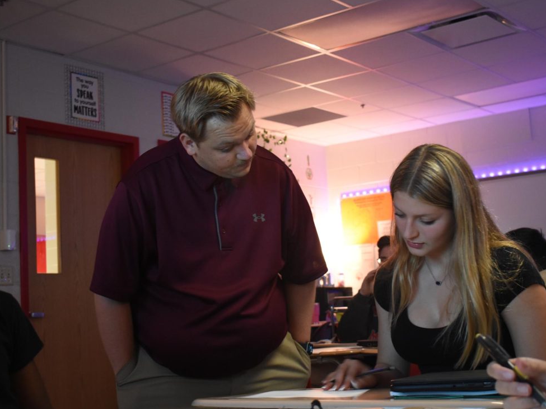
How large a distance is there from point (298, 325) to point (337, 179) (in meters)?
6.92

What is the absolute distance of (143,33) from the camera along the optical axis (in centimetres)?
505

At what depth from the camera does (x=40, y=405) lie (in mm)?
1912

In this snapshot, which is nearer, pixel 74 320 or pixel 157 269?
pixel 157 269

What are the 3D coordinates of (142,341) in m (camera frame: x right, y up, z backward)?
(-0.36, -0.38, -2.03)

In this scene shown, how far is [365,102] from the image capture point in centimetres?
714

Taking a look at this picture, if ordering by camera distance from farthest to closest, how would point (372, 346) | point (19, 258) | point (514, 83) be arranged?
1. point (514, 83)
2. point (19, 258)
3. point (372, 346)

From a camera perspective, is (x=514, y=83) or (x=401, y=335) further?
(x=514, y=83)

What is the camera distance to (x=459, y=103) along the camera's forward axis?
747 cm

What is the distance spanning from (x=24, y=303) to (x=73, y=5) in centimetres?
199

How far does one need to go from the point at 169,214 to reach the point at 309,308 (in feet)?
1.78

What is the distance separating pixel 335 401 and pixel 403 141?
23.7ft

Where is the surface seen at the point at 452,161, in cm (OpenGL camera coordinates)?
(49, 12, -202)

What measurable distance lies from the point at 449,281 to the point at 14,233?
3.61 m

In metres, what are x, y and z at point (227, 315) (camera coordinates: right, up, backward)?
(-0.12, -0.29, -1.94)

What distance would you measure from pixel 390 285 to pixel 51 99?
382 cm

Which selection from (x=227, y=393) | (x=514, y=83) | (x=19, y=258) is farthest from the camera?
(x=514, y=83)

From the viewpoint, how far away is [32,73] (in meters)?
5.23

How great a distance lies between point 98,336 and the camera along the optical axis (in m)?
5.45

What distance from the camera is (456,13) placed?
5095mm

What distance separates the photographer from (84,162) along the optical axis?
5.67m

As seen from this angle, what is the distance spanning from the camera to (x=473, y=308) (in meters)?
1.89
